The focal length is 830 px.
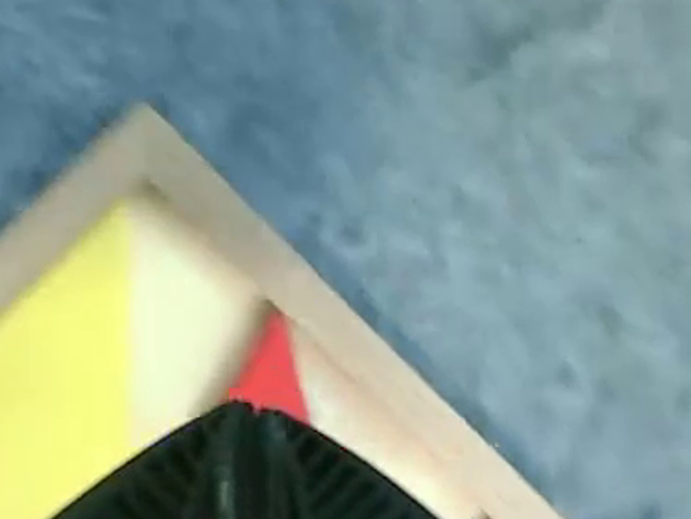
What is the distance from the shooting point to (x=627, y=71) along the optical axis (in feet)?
0.570

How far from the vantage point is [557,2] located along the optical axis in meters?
0.170

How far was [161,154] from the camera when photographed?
0.148 m

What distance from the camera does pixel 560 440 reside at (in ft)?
0.576

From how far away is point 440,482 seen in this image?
0.558 feet

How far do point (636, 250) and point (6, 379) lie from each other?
0.415ft

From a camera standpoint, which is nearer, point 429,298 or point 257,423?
point 257,423

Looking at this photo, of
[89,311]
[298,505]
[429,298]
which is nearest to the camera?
[298,505]

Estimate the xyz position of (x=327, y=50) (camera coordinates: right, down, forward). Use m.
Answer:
(-0.003, -0.040, 0.161)

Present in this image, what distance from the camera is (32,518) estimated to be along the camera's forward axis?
0.146 metres

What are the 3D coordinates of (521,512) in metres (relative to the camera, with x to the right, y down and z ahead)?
(0.035, 0.050, 0.167)

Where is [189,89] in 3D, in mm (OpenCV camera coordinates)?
(-29, -32, 156)

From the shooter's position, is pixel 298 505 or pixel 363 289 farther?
pixel 363 289

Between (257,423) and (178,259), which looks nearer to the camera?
(257,423)

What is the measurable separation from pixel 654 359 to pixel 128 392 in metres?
0.109

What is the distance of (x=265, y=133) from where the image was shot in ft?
0.523

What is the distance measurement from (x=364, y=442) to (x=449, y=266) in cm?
3.9

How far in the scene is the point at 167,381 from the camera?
0.158 meters

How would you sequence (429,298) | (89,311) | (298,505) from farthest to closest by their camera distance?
(429,298) > (89,311) > (298,505)

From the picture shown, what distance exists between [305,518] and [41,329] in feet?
0.227

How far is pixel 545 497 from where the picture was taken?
17.5cm

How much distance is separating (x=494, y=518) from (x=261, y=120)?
0.090 metres

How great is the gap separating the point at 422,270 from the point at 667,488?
72 mm
